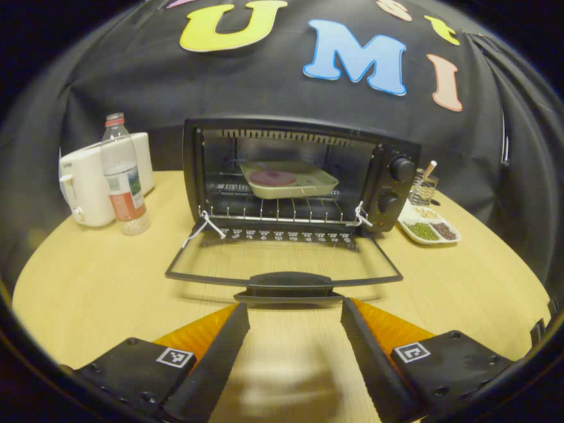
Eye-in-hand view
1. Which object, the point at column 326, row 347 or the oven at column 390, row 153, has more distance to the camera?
The oven at column 390, row 153
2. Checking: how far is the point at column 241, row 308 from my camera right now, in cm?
About 13 cm
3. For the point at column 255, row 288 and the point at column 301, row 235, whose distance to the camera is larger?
The point at column 301, row 235
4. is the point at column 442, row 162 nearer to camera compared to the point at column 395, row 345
No
